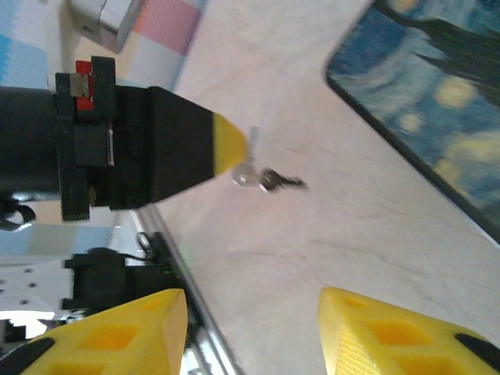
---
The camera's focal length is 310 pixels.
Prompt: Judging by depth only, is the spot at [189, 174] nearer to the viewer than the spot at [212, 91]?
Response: yes

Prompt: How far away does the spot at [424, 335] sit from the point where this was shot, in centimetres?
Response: 6.3 centimetres

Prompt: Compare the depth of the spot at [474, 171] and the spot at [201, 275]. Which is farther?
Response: the spot at [201, 275]

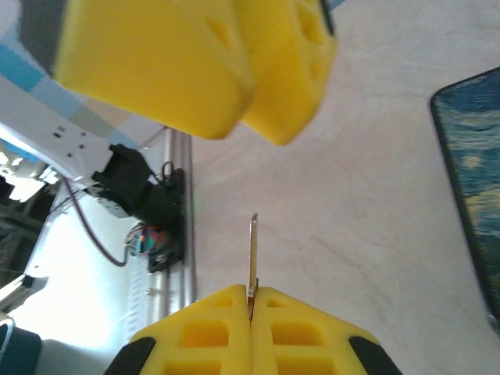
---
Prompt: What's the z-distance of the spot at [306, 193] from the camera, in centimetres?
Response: 37.0 centimetres

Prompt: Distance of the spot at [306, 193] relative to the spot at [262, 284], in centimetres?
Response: 11.7 centimetres

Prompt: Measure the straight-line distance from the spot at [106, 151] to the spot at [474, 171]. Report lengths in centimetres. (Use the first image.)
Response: 15.0 centimetres

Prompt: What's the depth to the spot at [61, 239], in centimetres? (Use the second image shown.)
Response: 78.6 centimetres

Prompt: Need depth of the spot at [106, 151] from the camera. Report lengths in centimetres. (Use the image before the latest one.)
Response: 12.3 centimetres

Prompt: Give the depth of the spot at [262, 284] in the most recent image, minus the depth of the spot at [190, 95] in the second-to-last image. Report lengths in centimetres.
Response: -18.7 centimetres

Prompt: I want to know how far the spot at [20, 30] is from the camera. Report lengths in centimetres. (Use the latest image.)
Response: 7.7 centimetres

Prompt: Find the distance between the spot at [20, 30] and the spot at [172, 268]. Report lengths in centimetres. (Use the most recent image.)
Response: 40.7 centimetres

